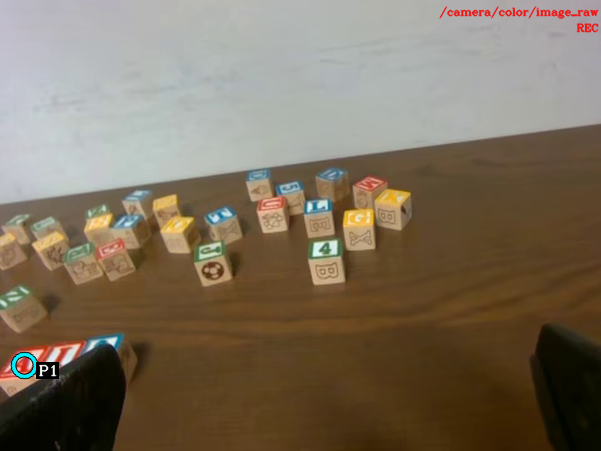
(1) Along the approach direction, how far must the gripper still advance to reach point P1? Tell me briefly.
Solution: 6.3 in along the approach axis.
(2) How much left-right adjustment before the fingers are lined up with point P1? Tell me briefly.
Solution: It comes to 8.7 in left.
